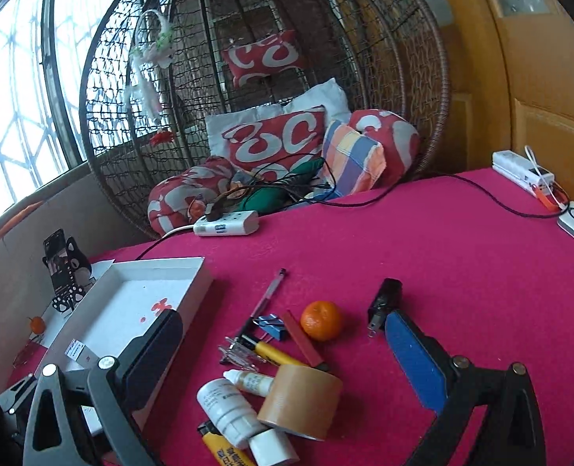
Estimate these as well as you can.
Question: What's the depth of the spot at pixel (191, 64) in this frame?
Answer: 75.6 cm

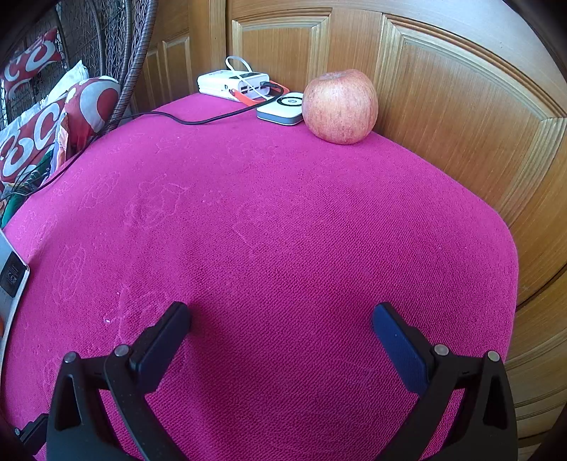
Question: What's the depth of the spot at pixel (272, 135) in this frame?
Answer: 22.2 cm

